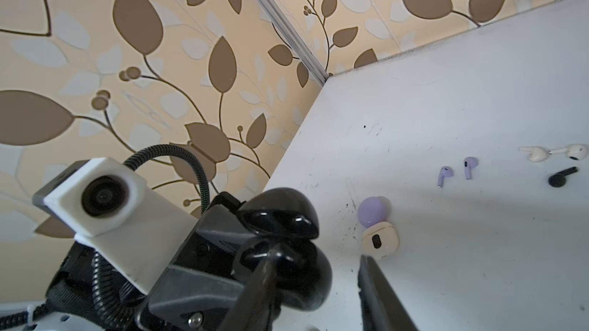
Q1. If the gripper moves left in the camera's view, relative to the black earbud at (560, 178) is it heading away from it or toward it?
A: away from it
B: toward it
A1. A

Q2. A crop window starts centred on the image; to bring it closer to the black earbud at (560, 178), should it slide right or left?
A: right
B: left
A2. A

